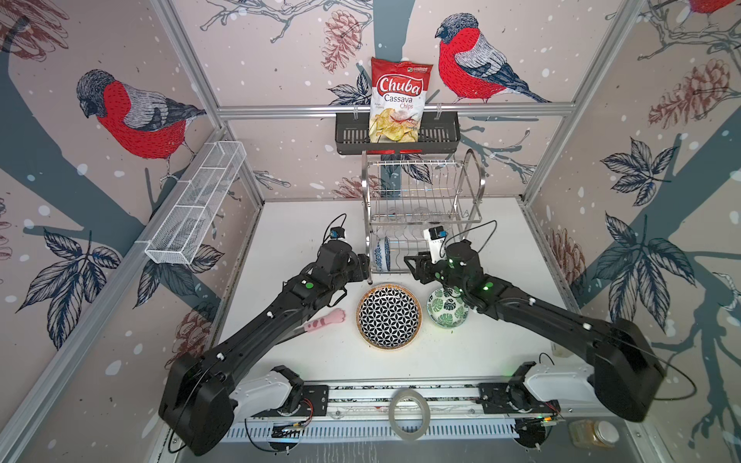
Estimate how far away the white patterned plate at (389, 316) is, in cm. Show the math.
Real size ≈ 19.8 cm
Edge pixels: (366, 340), (412, 293)
Apparent size = √((412 - 366)² + (340 - 293)²) = 66 px
Focal length ≈ 280 px
Distance from the camera = focal length × real size / apparent size = 280 × 19.8 / 66 = 84.0 cm
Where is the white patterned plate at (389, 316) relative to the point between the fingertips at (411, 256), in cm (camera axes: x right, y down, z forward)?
-6.1, 19.5, 5.8
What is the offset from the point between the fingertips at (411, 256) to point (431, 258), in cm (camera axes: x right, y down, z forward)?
4.0, -0.7, -10.1
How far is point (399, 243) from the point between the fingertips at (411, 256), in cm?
20.3
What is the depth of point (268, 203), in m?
1.252
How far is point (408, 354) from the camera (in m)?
0.809
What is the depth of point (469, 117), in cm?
101.1
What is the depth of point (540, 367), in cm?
63.3
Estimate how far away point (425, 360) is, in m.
0.840
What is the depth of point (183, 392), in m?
0.431
